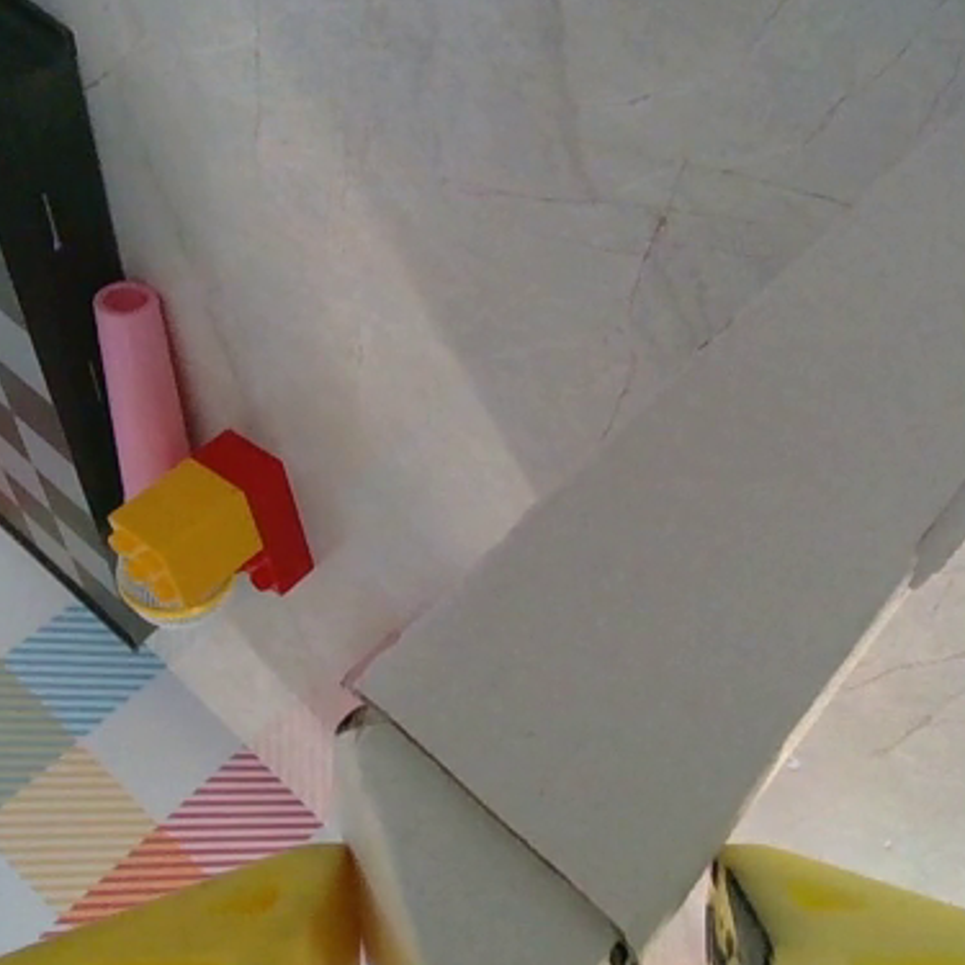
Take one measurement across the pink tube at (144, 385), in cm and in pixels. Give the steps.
Real size ≈ 2.6 cm
Edge pixels: (106, 392), (177, 380)
Apparent size = √((177 - 106)² + (392 - 380)²) = 72 px
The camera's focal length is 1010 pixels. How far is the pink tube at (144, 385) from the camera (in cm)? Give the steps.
Depth = focal length × real size / apparent size = 1010 × 2.6 / 72 = 36.5 cm
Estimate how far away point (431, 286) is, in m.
0.255
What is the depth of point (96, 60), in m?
0.292
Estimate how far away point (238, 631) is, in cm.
56.6
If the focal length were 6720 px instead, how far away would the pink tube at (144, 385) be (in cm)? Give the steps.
Depth = focal length × real size / apparent size = 6720 × 2.6 / 72 = 242.7 cm
